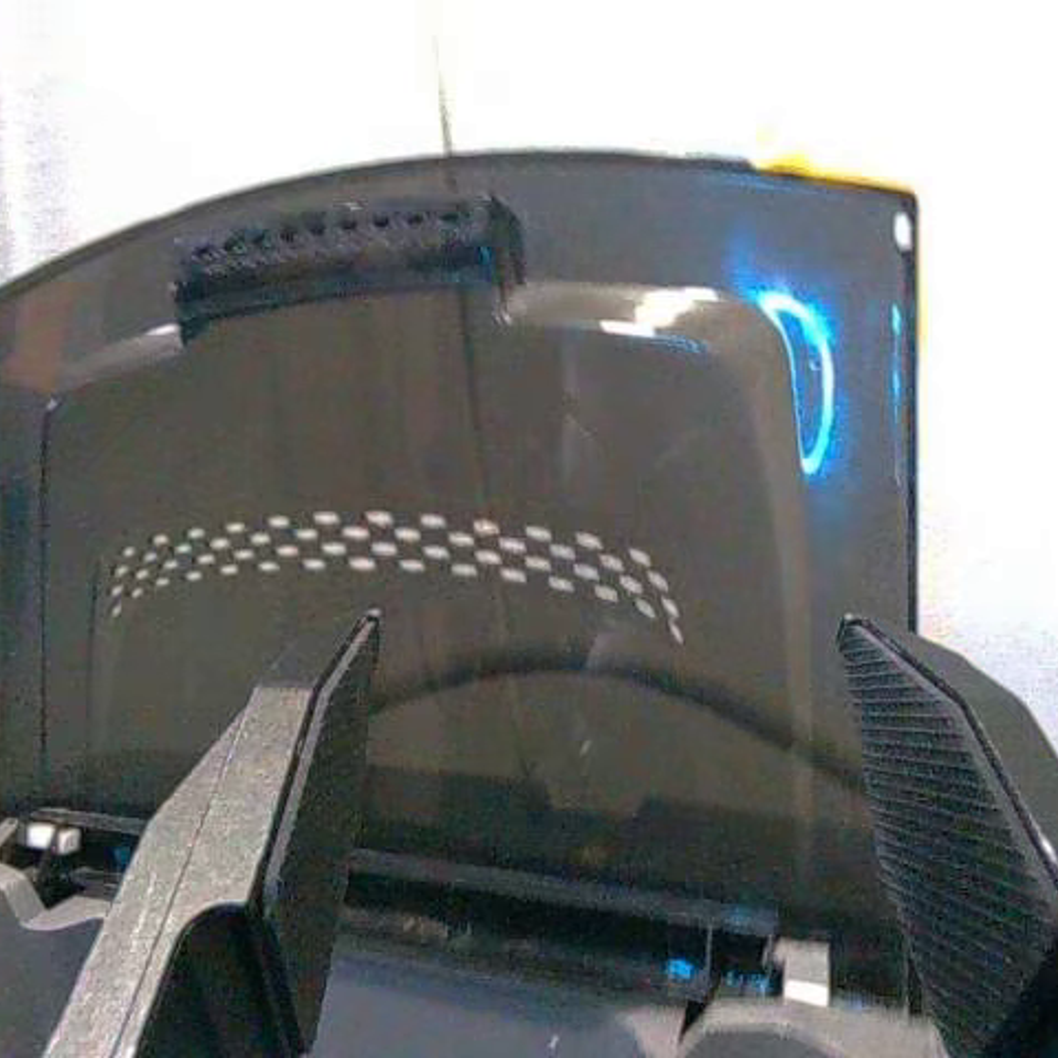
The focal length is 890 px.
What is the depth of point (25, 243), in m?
0.625
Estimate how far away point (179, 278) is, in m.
0.384
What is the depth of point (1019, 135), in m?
0.413
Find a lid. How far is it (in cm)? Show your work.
Position in the image: (560, 408)
Endpoints: (419, 854), (462, 157)
Span in the image = √((462 − 419)² + (854 − 157)²) = 698 px
Physical span ≈ 27.4 cm
Distance from the camera = focal length × physical span / span in the image = 890 × 27.4 / 698 = 34.9 cm
